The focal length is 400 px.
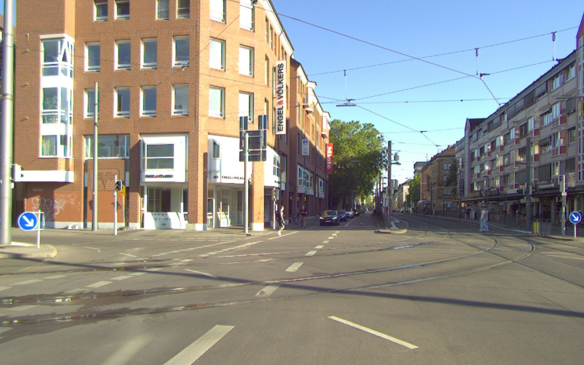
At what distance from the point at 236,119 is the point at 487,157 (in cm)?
5636

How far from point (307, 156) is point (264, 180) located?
23858 mm

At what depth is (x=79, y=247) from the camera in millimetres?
13647

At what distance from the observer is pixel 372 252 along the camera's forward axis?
13.5m

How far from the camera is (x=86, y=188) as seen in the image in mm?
27958

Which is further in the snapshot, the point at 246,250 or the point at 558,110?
the point at 558,110

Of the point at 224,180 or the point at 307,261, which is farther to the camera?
the point at 224,180

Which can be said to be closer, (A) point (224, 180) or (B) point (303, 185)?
(A) point (224, 180)

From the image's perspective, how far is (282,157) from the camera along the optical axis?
129 feet

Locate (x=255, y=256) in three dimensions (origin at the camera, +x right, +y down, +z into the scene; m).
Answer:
(-1.14, 2.20, 12.29)

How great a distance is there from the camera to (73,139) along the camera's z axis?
92.6ft

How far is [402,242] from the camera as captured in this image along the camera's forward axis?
17690 millimetres

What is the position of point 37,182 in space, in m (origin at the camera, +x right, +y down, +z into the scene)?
(-18.74, -0.04, 28.34)

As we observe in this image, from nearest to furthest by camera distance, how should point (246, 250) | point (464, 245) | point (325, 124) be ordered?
point (246, 250), point (464, 245), point (325, 124)

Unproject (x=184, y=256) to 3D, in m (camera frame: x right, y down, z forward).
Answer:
(-3.33, 2.18, 12.07)

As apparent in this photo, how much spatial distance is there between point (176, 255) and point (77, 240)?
282 inches

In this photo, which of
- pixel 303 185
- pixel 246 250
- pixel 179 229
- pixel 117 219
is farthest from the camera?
pixel 303 185

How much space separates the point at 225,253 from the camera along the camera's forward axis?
1267 centimetres

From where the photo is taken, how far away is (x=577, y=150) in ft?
132

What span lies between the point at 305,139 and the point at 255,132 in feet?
69.6

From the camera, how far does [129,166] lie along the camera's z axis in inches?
1087

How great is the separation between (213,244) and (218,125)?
13703 millimetres

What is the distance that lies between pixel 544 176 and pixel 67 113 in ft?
160
